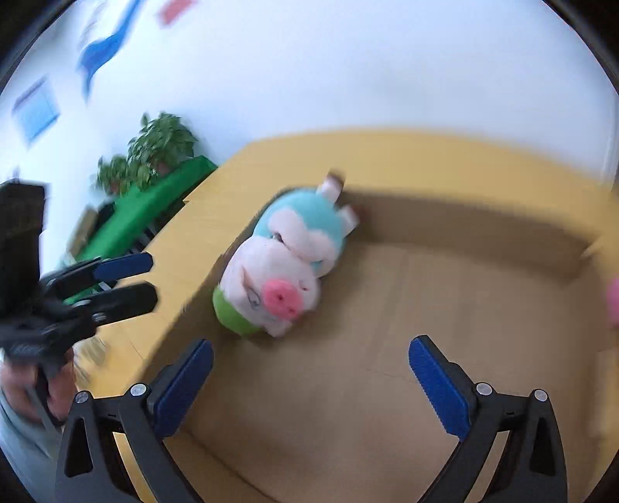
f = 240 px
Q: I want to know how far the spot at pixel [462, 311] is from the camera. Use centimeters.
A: ~26.0 centimeters
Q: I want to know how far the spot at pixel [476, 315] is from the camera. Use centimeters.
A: ~24.8 centimeters
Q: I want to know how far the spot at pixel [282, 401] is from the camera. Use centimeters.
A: ~26.8 centimeters
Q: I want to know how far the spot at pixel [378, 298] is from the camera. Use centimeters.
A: ~31.7 centimeters
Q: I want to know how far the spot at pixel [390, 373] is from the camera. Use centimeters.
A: ~24.9 centimeters
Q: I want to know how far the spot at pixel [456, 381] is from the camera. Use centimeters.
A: ~6.8 centimeters
